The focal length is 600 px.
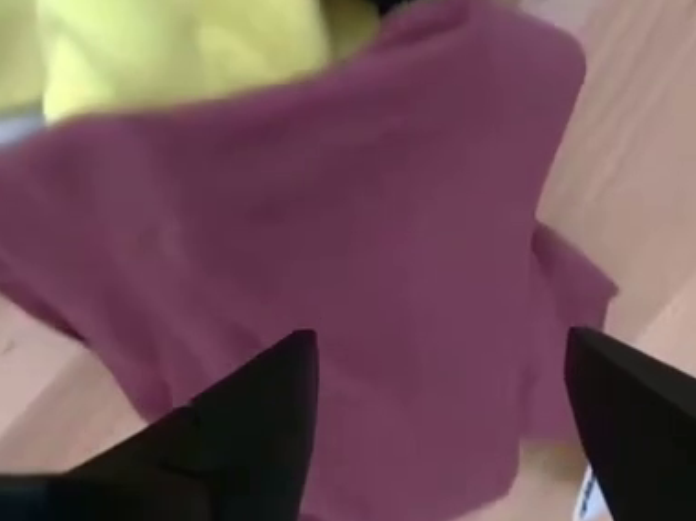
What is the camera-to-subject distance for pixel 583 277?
0.652ft

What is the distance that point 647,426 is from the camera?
0.077 meters

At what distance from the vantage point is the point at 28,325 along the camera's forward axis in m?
0.194

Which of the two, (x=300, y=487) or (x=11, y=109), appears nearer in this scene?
(x=300, y=487)

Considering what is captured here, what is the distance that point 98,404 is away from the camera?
0.651ft

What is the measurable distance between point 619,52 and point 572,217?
2.37 inches

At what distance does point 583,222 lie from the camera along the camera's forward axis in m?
0.206

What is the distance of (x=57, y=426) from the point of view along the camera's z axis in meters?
0.198

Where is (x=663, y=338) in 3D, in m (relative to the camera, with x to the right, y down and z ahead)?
(0.117, 0.029, 0.213)

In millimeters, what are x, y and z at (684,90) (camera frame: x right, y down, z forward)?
(121, -61, 204)

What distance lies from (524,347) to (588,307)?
0.036 m

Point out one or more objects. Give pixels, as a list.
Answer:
- maroon cloth [324, 257]

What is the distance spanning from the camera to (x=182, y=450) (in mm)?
65

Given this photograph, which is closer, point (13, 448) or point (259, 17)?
point (259, 17)

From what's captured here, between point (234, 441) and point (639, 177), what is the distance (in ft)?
0.617

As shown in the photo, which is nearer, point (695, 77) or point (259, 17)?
point (259, 17)

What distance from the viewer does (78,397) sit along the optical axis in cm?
19.8
